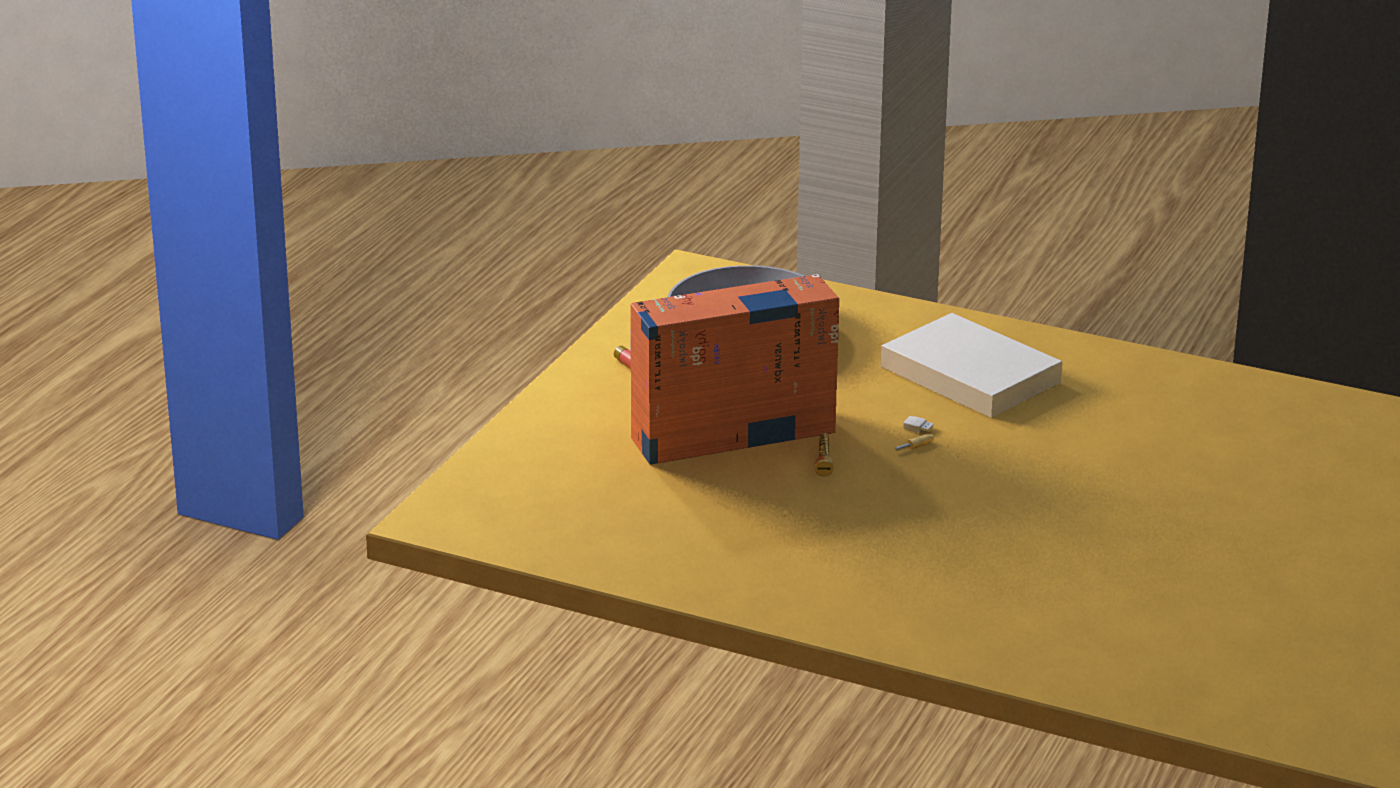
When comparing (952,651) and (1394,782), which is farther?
(952,651)

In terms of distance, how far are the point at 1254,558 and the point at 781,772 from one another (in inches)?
52.60

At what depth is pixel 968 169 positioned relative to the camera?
5.837 m

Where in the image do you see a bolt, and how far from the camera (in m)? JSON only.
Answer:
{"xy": [823, 459], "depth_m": 2.977}

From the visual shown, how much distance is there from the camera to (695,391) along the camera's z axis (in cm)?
298.2

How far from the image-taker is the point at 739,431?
3022 mm

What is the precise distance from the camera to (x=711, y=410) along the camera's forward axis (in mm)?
2999

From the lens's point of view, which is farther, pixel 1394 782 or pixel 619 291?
pixel 619 291

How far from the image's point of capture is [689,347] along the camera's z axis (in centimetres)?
295.6

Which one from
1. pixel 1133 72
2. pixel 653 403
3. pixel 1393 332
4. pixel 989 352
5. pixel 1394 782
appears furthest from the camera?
pixel 1133 72

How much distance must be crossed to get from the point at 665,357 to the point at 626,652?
143.8 centimetres

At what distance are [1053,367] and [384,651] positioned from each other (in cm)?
150.0

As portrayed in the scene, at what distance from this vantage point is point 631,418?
3038 mm

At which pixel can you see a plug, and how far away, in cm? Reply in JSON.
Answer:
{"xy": [917, 424], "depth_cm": 306.3}

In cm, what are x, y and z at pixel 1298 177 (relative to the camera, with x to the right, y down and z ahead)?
(85.9, -31.1, 430.0)

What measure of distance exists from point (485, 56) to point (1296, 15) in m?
2.023

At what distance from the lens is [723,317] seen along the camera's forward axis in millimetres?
2954

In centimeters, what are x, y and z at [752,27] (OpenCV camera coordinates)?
(10.2, -71.5, 585.0)

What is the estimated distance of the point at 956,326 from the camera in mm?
3217
